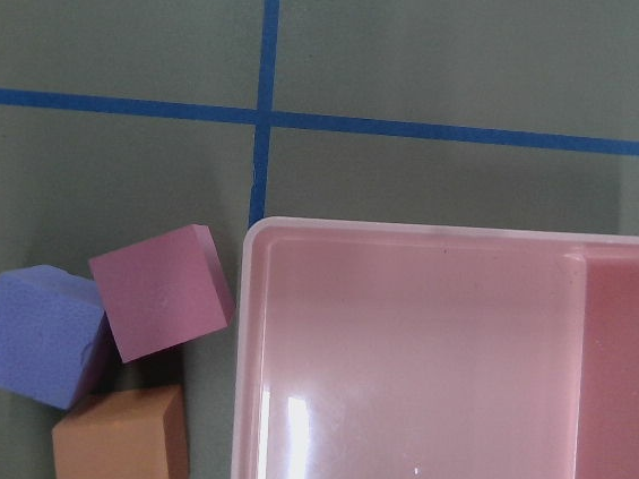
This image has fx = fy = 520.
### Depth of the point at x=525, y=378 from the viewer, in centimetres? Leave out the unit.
36.5

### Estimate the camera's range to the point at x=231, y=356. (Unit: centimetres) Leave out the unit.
35.0

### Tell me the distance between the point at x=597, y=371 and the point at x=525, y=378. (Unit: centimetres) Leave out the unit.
4.7

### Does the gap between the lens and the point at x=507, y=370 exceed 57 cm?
No

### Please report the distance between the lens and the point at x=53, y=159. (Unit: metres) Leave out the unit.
0.336

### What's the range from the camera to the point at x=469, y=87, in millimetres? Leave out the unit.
360

